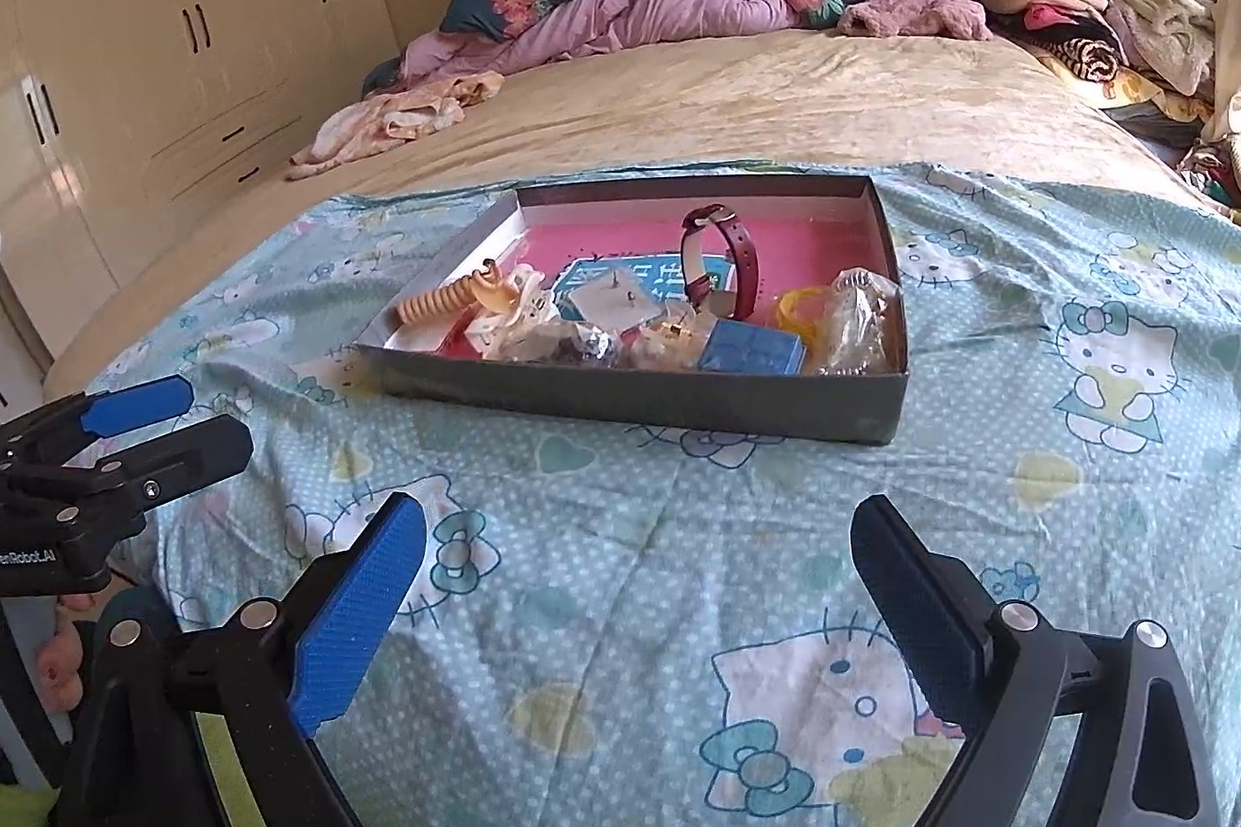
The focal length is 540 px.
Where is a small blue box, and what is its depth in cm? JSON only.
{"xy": [738, 347], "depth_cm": 24.1}
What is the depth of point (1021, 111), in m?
0.592
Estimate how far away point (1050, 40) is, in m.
1.001
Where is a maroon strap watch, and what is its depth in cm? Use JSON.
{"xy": [694, 275], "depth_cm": 31.8}
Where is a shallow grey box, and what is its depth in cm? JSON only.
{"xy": [723, 403], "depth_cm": 23.7}
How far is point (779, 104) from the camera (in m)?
0.669
